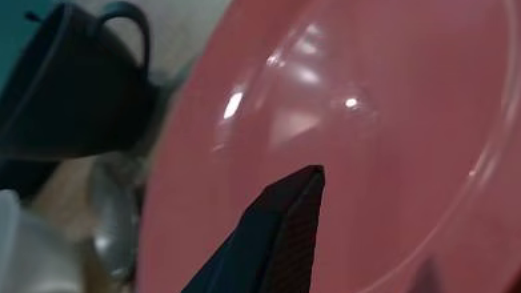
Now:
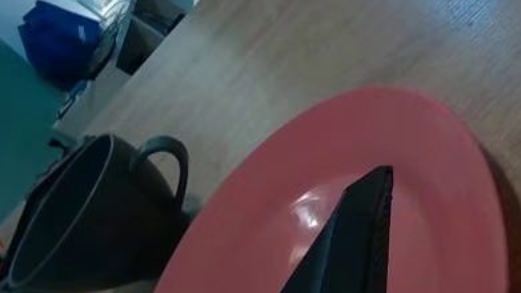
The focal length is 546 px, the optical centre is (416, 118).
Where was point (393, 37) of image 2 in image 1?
out of view
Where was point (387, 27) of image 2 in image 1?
out of view
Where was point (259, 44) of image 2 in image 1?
out of view
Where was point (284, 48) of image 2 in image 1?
out of view
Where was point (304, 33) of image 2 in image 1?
out of view
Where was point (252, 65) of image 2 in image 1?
out of view
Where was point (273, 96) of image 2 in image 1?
out of view
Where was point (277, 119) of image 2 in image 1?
out of view
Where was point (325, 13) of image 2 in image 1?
out of view
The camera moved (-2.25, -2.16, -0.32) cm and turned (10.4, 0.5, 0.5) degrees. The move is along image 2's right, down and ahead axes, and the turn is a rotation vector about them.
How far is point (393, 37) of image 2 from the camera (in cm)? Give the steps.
Match in image 1: out of view, so can't triangulate
Depth ≈ 28.2 cm
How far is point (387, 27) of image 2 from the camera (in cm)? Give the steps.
Match in image 1: out of view, so can't triangulate
Depth ≈ 29.5 cm
